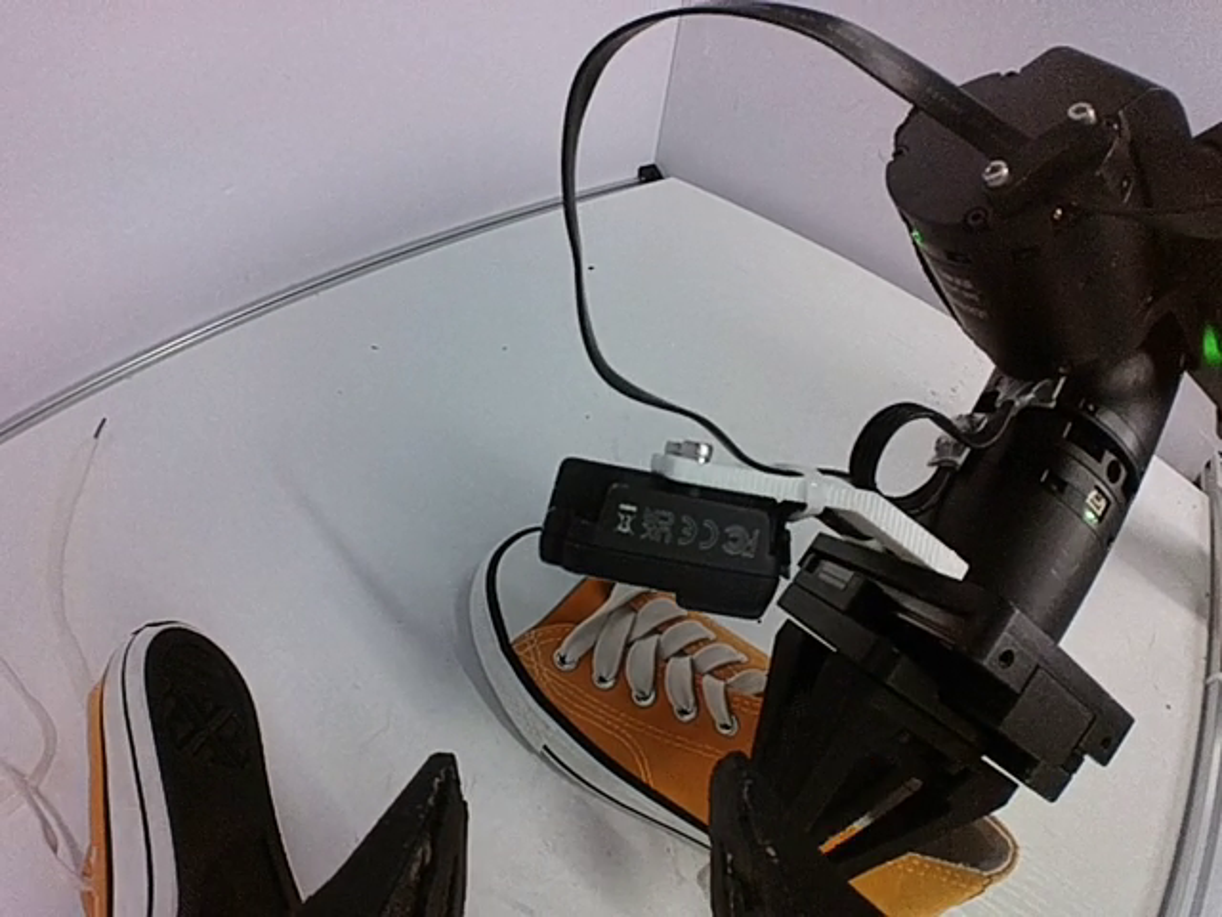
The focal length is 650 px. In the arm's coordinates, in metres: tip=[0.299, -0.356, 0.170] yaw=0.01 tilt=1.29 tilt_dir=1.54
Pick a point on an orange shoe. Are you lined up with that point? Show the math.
Orange shoe: pixel (631, 688)
Where the gripper would land if it went straight down: (540, 910)
Error right in the image ≈ 0.029 m
Error up in the image ≈ 0.081 m
Image right, in the arm's axes = (cos(yaw), sin(yaw)) = (cos(0.01), sin(0.01)) = (1.000, 0.010)
Image up, in the arm's axes = (-sin(yaw), cos(yaw)) = (-0.010, 1.000)
Move = error right · image right + error up · image up = 0.029 · (1.000, 0.010) + 0.081 · (-0.010, 1.000) = (0.028, 0.081) m
Target = tip + move = (0.299, -0.356) + (0.028, 0.081) = (0.327, -0.275) m
Length of the move = √(0.028² + 0.081²) = 0.086 m
Lined up (within 0.02 m)? 0.086 ≥ 0.02, so no
